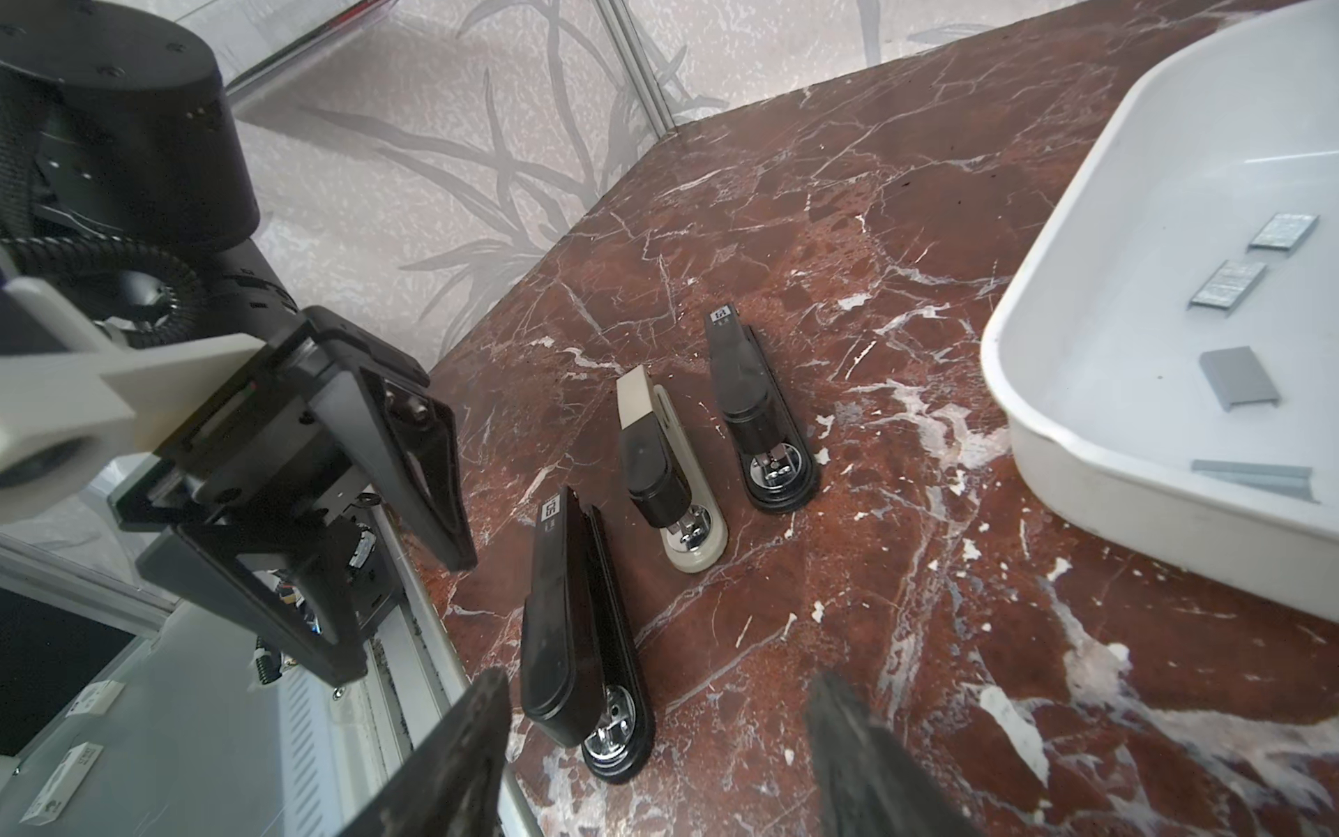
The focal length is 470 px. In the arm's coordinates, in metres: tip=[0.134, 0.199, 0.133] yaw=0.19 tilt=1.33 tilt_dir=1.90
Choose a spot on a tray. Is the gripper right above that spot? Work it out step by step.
Tray: at (1146, 521)
Spot straight below the gripper: (823, 811)
Error right in the picture ≈ 0.126 m
Error up in the picture ≈ 0.051 m
Picture right, in the arm's axes = (cos(yaw), sin(yaw)) = (cos(0.19), sin(0.19)) = (0.982, 0.189)
Picture up, in the arm's axes = (-sin(yaw), cos(yaw)) = (-0.189, 0.982)
Move = error right × picture right + error up × picture up = 0.126 × (0.982, 0.189) + 0.051 × (-0.189, 0.982) = (0.114, 0.074) m
Goal = tip + move = (0.134, 0.199) + (0.114, 0.074) = (0.248, 0.273) m
Distance to move = √(0.114² + 0.074²) = 0.136 m
Lined up (within 0.02 m)? 0.136 ≥ 0.02, so no
